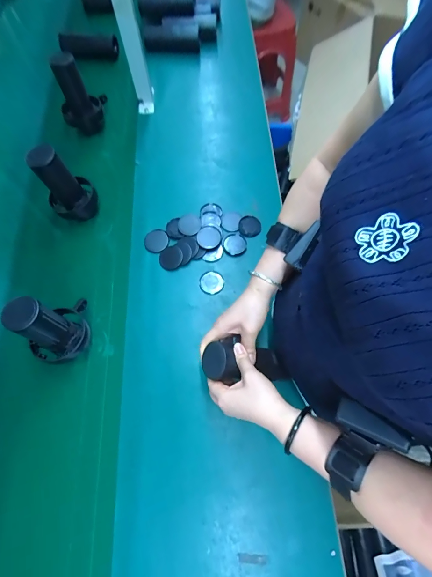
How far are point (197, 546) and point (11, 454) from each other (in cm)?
39.4

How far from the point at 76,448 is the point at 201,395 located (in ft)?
1.025

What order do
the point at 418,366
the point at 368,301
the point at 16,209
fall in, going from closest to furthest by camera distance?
the point at 418,366, the point at 368,301, the point at 16,209

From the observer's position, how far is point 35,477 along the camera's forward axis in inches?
22.19

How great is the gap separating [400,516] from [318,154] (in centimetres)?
39.5

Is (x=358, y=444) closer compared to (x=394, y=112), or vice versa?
(x=394, y=112)

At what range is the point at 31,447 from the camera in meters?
0.579

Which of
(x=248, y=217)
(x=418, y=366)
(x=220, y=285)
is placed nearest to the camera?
(x=418, y=366)

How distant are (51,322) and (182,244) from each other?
29.5 centimetres

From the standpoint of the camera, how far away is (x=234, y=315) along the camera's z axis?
43.1 centimetres

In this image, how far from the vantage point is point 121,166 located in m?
0.963

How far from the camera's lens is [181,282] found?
1.982 ft

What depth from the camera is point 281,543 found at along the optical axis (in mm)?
450

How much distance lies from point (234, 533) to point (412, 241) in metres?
0.497

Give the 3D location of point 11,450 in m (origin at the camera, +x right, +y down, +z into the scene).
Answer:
(-0.399, 0.316, 0.567)

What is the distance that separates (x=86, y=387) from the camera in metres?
0.638

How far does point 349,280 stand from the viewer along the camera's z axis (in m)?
0.212

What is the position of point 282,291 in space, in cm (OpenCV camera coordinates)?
(10.2, 0.4, 44.5)

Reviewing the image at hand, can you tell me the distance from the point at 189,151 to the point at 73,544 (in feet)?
2.792

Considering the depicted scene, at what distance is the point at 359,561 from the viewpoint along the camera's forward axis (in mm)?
878

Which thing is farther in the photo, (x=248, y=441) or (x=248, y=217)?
(x=248, y=217)

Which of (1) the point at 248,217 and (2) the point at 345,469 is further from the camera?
(1) the point at 248,217

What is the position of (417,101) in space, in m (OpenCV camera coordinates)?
(0.136, -0.126, 0.196)
